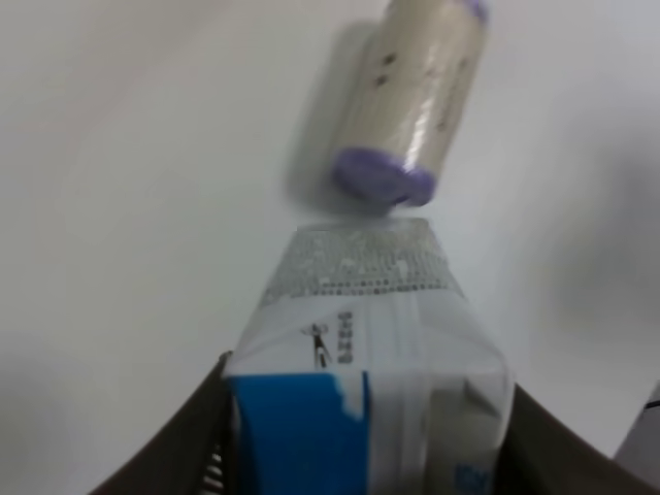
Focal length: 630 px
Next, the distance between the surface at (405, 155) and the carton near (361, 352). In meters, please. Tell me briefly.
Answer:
Around 0.266 m, point to point.
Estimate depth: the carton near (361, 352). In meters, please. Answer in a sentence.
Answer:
The carton near (361, 352) sits about 0.083 m away.
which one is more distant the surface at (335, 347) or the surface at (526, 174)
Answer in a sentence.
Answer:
The surface at (526, 174) is the more distant one.
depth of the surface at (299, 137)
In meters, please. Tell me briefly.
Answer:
Roughly 0.384 m.
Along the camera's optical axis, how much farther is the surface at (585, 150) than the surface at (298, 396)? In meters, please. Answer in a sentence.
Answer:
I'd say 0.358 m.
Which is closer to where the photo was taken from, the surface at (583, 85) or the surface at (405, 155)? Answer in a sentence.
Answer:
The surface at (405, 155) is closer to the camera.
